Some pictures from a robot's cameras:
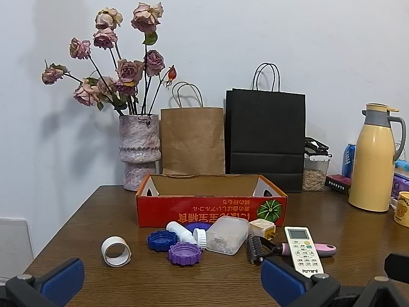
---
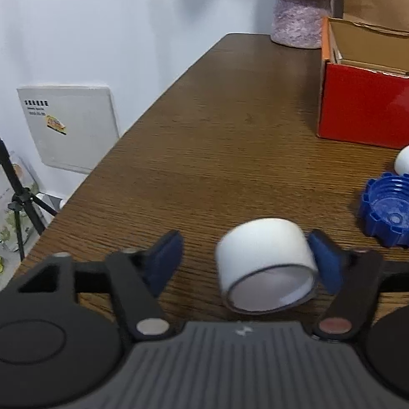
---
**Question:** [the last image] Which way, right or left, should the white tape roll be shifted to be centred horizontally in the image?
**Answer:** left

